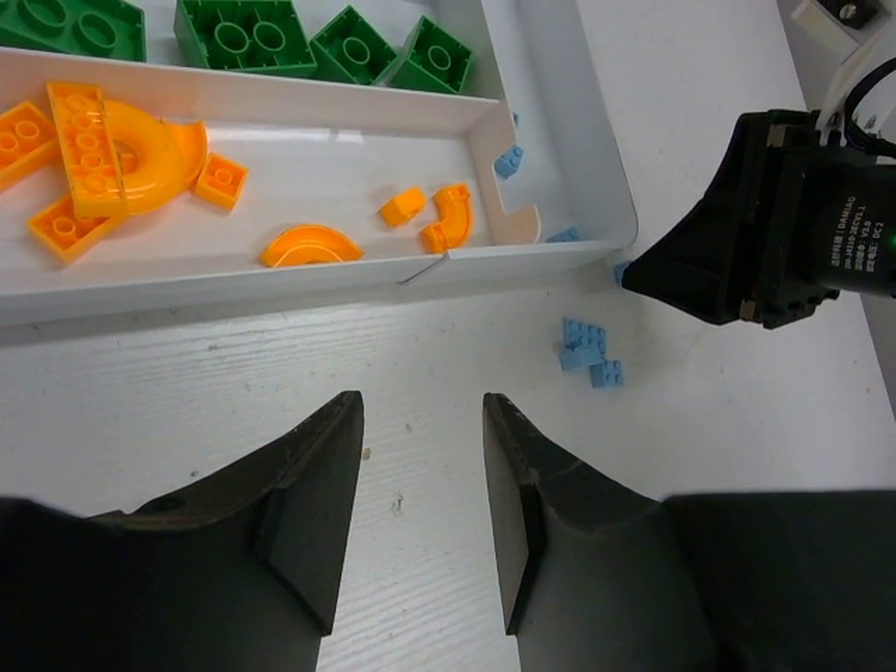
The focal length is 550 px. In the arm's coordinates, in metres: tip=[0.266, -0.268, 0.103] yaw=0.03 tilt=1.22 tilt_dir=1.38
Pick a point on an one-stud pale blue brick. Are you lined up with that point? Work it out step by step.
One-stud pale blue brick: at (608, 374)
Spot straight below the gripper: (315, 436)
Error right in the picture ≈ 0.170 m
Error up in the picture ≈ 0.045 m
Picture right, in the arm's axes = (cos(yaw), sin(yaw)) = (cos(0.03), sin(0.03)) = (1.000, 0.030)
Picture up, in the arm's axes = (-sin(yaw), cos(yaw)) = (-0.030, 1.000)
Move = error right × picture right + error up × picture up = 0.170 × (1.000, 0.030) + 0.045 × (-0.030, 1.000) = (0.169, 0.050) m
New position = tip + move = (0.266, -0.268) + (0.169, 0.050) = (0.435, -0.218) m
Length of the move = √(0.169² + 0.050²) = 0.176 m
Lined up (within 0.02 m)? 0.176 ≥ 0.02, so no
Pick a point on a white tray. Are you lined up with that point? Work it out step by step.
White tray: at (328, 150)
Spot straight below the gripper: (315, 436)
Error right in the picture ≈ -0.006 m, ignoring height (the point only appears right of the landing spot because of the viewpoint)
Error up in the picture ≈ 0.131 m
Picture right, in the arm's axes = (cos(yaw), sin(yaw)) = (cos(0.03), sin(0.03)) = (1.000, 0.030)
Picture up, in the arm's axes = (-sin(yaw), cos(yaw)) = (-0.030, 1.000)
Move = error right × picture right + error up × picture up = -0.006 × (1.000, 0.030) + 0.131 × (-0.030, 1.000) = (-0.010, 0.131) m
New position = tip + move = (0.266, -0.268) + (-0.010, 0.131) = (0.256, -0.137) m
Length of the move = √((-0.010)² + 0.131²) = 0.131 m
Lined up (within 0.02 m)? 0.131 ≥ 0.02, so no
